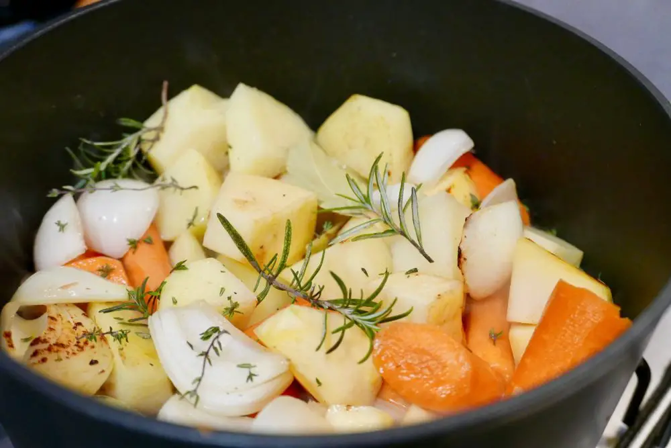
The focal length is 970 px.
How far from the camera would you say the orange carrot slice seen at [433, 368] is? In centimeters, please. 35.7 cm
How long is the orange carrot slice seen at [433, 368]? In centimeters, please. 5.0 cm
Would a ruler show the diced potato cube seen at [319, 364] as wider than 1 cm? Yes
